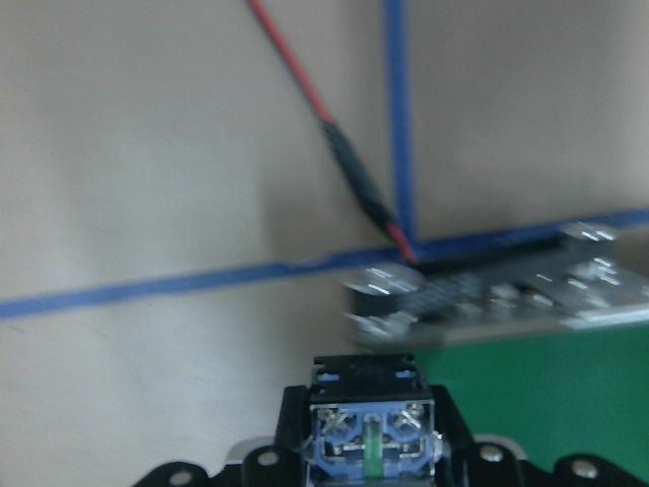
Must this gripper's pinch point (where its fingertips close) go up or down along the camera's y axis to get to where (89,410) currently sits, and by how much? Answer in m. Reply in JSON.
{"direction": "down", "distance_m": 0.031}

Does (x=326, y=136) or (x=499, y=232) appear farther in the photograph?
(x=499, y=232)

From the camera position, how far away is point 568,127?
9.21 inches

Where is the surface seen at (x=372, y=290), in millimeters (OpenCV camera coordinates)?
(17, 17, 173)

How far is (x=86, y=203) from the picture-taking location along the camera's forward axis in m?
0.223

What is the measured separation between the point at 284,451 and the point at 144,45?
18.1 cm

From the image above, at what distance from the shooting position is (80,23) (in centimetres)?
20.3

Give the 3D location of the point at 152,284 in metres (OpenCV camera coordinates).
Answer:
(-0.088, 0.020, 0.236)

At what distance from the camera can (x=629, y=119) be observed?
0.236m

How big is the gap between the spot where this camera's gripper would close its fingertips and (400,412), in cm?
3.1

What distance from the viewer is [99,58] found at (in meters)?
0.207

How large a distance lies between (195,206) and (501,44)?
0.539 feet

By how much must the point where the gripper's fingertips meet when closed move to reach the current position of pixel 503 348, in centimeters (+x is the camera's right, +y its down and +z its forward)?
(5.6, -1.8, 2.2)

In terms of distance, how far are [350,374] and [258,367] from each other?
119 mm

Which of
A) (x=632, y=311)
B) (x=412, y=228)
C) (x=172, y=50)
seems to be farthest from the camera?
(x=412, y=228)

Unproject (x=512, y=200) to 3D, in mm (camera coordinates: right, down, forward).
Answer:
(95, -23, 241)

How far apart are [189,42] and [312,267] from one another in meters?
0.119

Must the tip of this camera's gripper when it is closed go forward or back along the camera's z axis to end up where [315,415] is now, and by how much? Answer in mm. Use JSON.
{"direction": "back", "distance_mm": 26}

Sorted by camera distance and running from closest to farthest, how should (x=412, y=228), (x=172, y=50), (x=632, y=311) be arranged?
(x=632, y=311), (x=172, y=50), (x=412, y=228)

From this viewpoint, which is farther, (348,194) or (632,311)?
(348,194)

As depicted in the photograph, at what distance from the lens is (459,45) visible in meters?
0.219

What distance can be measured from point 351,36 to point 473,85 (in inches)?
2.46

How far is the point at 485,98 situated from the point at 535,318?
0.109 metres

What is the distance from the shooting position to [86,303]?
9.27 inches

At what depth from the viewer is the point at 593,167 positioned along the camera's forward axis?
0.789 feet

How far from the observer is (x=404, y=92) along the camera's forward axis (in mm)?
222
